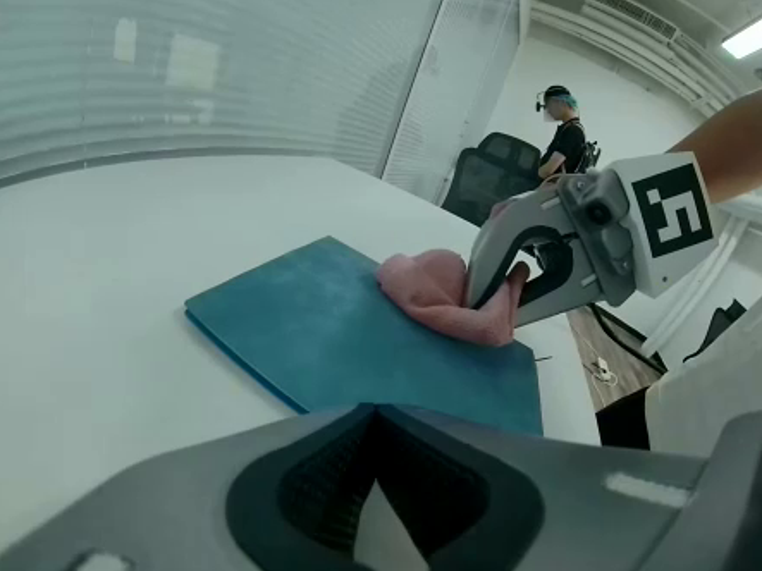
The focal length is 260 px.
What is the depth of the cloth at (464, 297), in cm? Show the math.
True span: about 10.4 cm
Opposite edges: (377, 279), (517, 308)
Span in pixels = sqrt((517 - 377)^2 + (308 - 279)^2) = 143 px
Distance = focal length * true span / span in pixels = 260 * 10.4 / 143 = 18.9 cm
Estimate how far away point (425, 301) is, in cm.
18.3
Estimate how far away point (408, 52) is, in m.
0.689
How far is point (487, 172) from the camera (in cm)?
121.9
